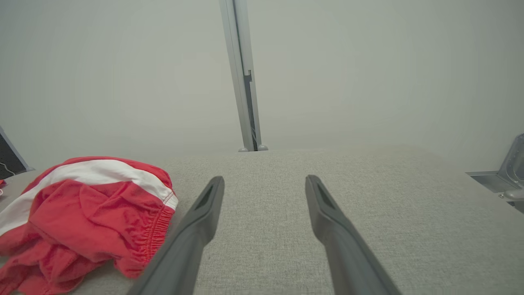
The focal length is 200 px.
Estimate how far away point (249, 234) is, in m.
0.235
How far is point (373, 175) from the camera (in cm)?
32.5
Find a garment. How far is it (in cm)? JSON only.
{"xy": [88, 217], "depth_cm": 19.0}
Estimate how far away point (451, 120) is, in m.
0.658
